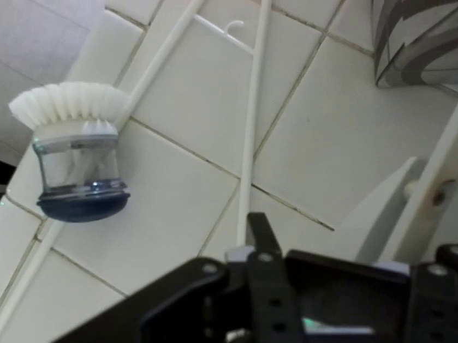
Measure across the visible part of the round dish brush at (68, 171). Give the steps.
True size ≈ 8.1 cm
Endpoints: (68, 82), (69, 221)
Apparent size = sqrt((69 - 68)^2 + (221 - 82)^2) = 139 px
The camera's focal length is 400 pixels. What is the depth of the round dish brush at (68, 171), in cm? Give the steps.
Distance from the camera = focal length * true size / apparent size = 400 * 8.1 / 139 = 23.3 cm
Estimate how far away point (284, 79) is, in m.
0.269
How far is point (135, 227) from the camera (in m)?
0.284
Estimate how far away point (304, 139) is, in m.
0.266
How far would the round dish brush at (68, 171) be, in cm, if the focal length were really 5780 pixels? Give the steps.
Distance from the camera = focal length * true size / apparent size = 5780 * 8.1 / 139 = 336.8 cm
